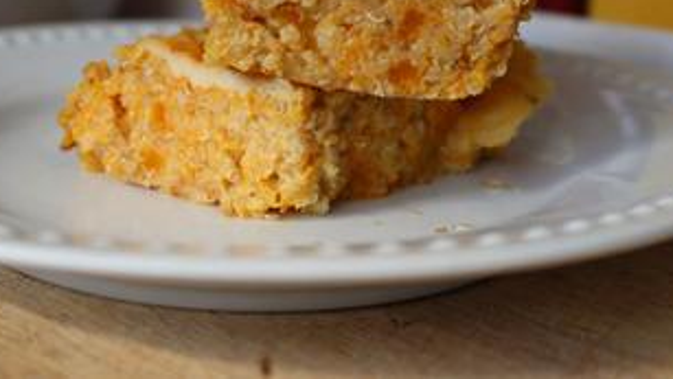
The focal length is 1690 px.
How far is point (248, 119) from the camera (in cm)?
36.3
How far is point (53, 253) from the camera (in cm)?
30.6
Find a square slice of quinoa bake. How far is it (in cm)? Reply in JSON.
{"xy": [275, 132], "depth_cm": 35.9}
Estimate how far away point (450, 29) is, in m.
0.358
